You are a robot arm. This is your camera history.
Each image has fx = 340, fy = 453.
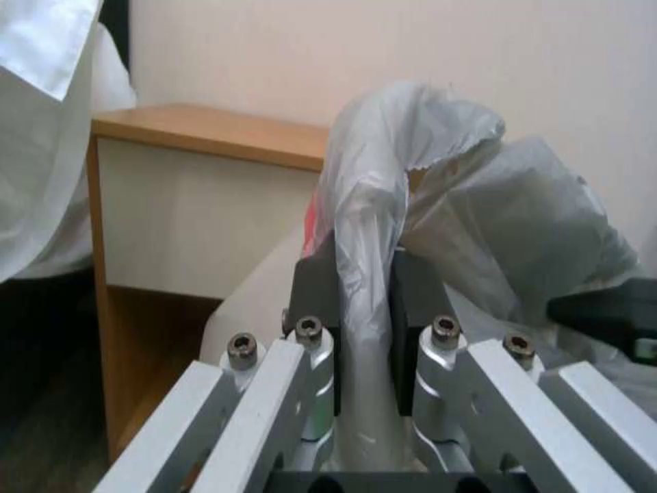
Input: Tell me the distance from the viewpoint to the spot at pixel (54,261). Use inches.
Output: 16.6 inches
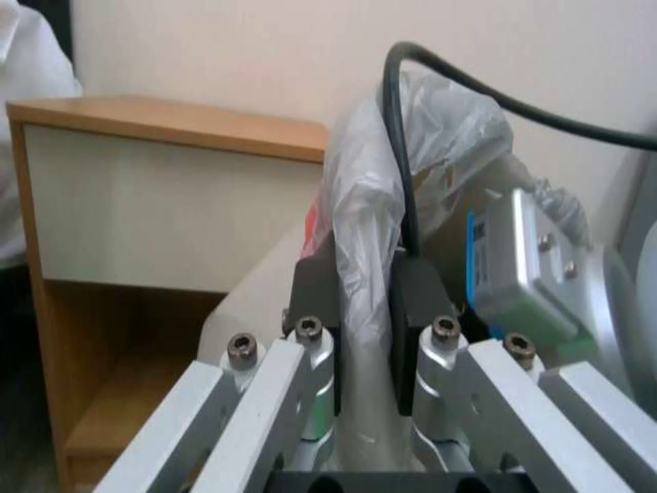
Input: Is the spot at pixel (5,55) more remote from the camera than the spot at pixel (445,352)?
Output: yes
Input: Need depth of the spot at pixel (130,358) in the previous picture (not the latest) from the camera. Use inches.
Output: 20.5 inches
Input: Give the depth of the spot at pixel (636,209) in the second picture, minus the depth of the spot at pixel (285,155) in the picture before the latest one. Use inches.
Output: 19.6 inches
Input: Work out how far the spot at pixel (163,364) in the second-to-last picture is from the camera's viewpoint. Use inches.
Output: 25.8 inches
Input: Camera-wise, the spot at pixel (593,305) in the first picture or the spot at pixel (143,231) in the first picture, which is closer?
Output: the spot at pixel (593,305) in the first picture
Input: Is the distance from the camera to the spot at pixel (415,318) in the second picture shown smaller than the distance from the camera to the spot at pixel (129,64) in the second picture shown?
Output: yes
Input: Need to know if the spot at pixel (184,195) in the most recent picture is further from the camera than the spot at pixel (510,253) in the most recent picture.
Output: yes
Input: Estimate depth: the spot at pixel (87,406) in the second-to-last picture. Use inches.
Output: 24.2 inches
